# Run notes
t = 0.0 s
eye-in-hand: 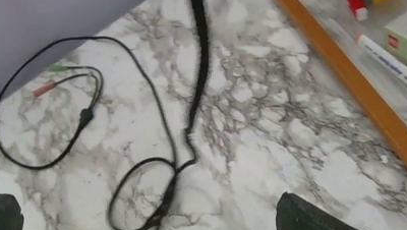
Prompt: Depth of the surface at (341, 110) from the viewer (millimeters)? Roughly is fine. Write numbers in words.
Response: Four hundred seventy millimetres.

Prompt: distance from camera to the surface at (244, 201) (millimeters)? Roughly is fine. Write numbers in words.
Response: Four hundred thirty-three millimetres.

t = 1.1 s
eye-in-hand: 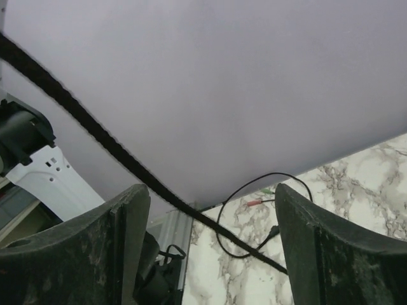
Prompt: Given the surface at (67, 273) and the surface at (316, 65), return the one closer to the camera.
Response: The surface at (67, 273).

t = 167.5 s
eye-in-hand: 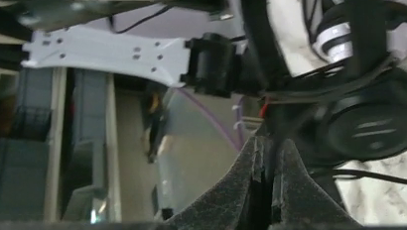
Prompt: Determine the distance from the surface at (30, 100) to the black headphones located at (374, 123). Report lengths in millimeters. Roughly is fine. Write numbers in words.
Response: Two thousand six hundred eighty-four millimetres.

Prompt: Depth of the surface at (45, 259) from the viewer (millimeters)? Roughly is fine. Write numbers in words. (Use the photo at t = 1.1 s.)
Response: Sixty-eight millimetres.

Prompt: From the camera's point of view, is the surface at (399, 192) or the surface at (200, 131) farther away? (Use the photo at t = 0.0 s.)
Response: The surface at (200, 131).

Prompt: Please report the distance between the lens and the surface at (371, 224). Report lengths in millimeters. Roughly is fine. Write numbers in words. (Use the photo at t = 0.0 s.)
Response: Three hundred eighty-three millimetres.

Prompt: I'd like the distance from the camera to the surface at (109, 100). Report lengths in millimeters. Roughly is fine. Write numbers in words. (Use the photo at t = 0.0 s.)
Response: Five hundred ninety-three millimetres.

